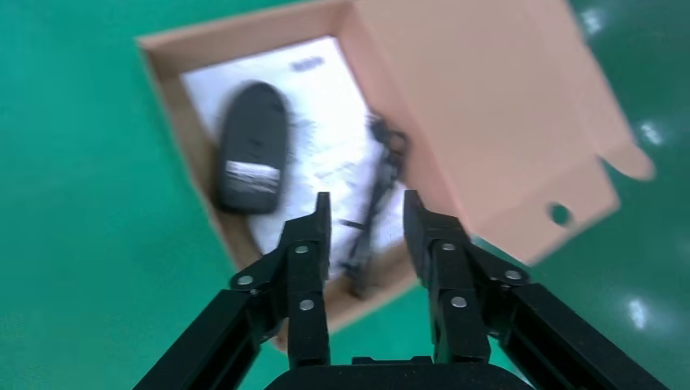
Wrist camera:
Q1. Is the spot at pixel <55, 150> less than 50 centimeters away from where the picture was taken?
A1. yep

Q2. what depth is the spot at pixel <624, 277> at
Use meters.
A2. ~0.380 meters

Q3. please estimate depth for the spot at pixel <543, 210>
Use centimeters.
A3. ~33.1 centimeters

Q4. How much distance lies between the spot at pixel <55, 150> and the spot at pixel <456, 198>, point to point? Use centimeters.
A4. ~31.1 centimeters

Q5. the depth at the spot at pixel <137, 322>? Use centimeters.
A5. ~24.9 centimeters

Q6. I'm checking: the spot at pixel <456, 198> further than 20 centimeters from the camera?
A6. yep

